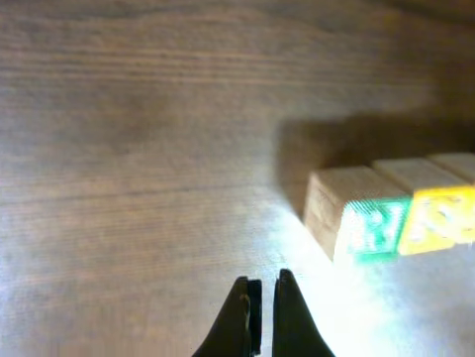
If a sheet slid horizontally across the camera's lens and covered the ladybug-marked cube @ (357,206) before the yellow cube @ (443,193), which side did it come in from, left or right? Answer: left
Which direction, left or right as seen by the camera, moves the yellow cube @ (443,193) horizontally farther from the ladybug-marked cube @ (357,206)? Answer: right
